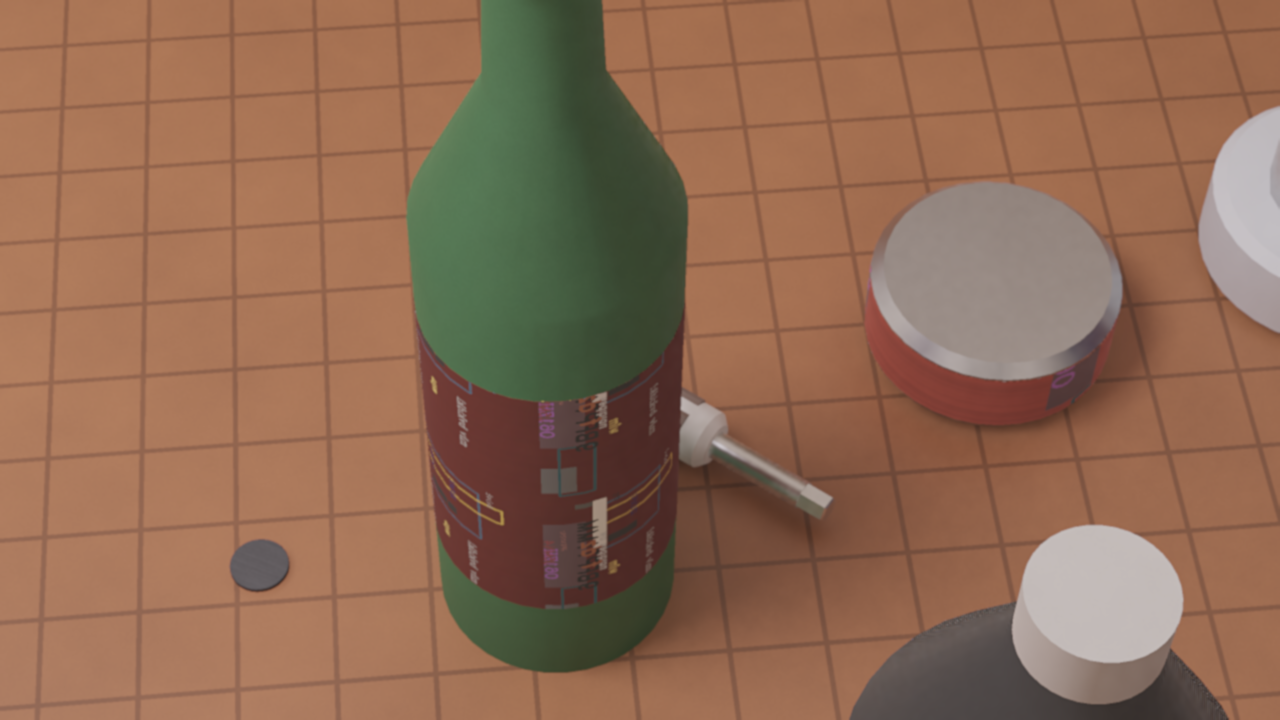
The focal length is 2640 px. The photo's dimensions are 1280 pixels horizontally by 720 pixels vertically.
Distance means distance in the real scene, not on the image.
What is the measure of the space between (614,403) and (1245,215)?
287 mm

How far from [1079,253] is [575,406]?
247 mm

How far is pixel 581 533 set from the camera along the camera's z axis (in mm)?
774

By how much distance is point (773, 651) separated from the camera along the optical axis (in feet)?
2.771

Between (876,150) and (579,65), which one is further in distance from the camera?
(876,150)

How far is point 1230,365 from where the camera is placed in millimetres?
913

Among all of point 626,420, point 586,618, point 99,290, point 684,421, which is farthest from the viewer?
point 99,290

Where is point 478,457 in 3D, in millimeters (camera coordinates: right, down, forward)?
(-46, 28, 750)

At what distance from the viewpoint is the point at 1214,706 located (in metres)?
0.554

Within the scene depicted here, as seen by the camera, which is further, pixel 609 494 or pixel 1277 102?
pixel 1277 102

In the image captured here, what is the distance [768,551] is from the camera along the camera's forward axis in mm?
867

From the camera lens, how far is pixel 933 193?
913 mm

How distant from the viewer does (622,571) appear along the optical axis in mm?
801

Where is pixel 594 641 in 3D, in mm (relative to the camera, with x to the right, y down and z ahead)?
(-14, 88, 827)

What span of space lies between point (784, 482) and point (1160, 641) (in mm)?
377

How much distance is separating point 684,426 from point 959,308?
0.101 m

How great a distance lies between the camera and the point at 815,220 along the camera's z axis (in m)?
0.949
